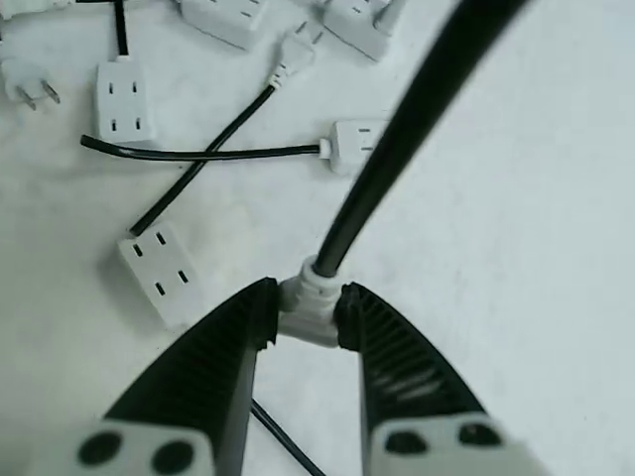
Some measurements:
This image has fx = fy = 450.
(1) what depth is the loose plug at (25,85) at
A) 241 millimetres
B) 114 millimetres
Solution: A
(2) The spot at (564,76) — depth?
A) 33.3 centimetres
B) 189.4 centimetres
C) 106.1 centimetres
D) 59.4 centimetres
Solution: A
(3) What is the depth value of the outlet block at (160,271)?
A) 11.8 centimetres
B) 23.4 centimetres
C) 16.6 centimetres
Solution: B
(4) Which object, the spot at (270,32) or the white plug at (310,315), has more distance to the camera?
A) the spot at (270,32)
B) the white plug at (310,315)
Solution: A
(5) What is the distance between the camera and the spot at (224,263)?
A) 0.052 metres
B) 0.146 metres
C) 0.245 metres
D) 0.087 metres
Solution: C
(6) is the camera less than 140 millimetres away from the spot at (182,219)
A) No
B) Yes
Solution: A
